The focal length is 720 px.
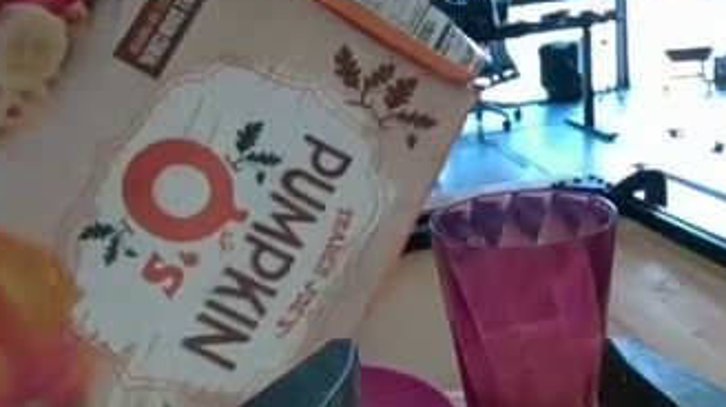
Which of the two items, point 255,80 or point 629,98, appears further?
point 629,98

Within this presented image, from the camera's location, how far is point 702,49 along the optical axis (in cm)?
468.9

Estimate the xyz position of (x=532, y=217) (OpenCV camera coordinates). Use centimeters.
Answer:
(9.1, 0.8, 38.1)

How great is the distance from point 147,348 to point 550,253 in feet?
0.562

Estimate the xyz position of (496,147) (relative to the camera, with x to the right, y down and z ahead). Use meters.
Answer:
(0.809, -0.333, 4.302)

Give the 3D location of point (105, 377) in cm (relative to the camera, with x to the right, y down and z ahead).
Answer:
(-8.5, 5.8, 24.3)

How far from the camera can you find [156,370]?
247 mm

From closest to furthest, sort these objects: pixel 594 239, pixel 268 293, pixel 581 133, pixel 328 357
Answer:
pixel 328 357 → pixel 268 293 → pixel 594 239 → pixel 581 133

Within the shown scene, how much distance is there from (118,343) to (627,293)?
18.89 inches

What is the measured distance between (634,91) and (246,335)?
500.9 centimetres

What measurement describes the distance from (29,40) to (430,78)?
0.144 metres

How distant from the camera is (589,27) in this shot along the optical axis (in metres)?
4.592

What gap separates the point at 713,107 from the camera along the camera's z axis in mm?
4504

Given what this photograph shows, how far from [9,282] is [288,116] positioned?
0.111 m

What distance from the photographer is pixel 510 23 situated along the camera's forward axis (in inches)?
168.48

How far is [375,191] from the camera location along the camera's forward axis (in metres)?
0.277

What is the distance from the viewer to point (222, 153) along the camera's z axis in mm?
271

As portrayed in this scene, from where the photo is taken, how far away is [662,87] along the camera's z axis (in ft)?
15.710

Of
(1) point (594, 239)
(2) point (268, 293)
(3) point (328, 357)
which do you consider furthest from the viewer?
(1) point (594, 239)

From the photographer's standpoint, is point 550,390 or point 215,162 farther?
point 550,390

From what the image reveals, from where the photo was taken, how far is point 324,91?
282mm

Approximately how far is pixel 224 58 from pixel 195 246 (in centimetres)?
7.1

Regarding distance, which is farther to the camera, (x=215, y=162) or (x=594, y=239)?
(x=594, y=239)
